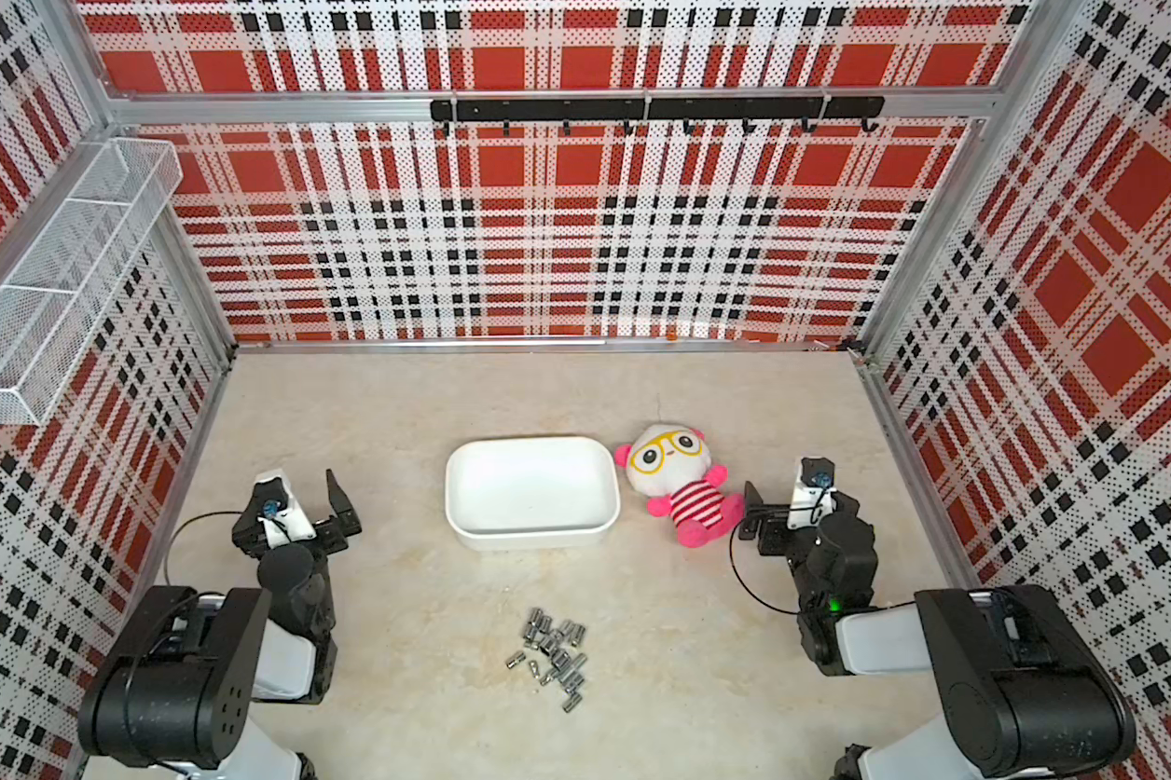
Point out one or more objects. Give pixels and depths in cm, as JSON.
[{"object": "white plastic storage box", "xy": [497, 489], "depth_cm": 106.5}, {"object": "white wire mesh basket", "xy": [6, 365], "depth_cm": 69.4}, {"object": "pink white plush doll", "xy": [670, 464], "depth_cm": 98.3}]
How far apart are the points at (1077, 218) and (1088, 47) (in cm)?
19.8
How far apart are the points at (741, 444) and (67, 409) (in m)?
0.957
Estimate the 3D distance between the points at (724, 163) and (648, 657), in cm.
71.2
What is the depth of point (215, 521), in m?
1.025
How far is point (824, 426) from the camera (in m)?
1.126
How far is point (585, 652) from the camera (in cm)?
88.3
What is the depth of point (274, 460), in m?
1.081
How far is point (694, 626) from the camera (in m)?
0.904
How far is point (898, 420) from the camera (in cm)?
118.5
